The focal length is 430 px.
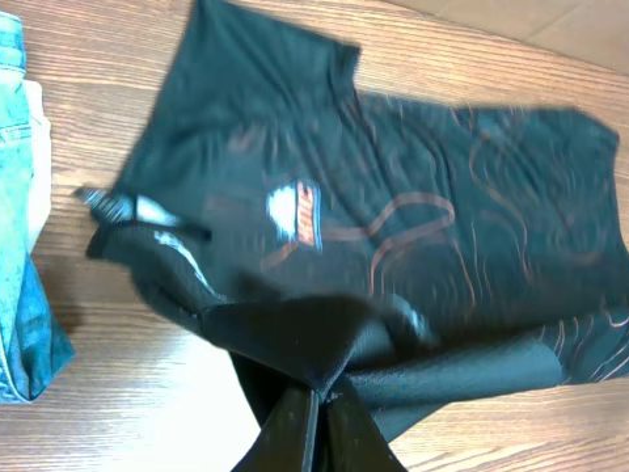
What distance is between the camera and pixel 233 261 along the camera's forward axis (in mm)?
435

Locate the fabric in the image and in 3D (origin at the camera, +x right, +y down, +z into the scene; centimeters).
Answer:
(429, 224), at (13.9, -1.3, 51.3)

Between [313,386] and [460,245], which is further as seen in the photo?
[460,245]

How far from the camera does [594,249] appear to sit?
1.944ft

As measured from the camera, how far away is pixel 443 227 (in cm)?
51.9

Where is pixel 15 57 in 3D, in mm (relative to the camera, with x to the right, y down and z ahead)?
(-224, -134, 321)

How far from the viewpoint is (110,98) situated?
41.4 cm

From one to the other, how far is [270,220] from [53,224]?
0.660ft

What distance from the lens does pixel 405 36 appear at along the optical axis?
52.6cm

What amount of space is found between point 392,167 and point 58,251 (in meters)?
0.356

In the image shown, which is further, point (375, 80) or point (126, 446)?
point (375, 80)

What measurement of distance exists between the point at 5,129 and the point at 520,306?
56.4 centimetres

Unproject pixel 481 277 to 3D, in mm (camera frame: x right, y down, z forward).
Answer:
(209, 52, 527)

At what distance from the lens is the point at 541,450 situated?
540 millimetres

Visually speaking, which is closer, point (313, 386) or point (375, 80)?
point (313, 386)

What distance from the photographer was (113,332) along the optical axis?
0.397 meters

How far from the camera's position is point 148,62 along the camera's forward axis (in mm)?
428

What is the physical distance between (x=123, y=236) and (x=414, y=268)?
31.6 cm
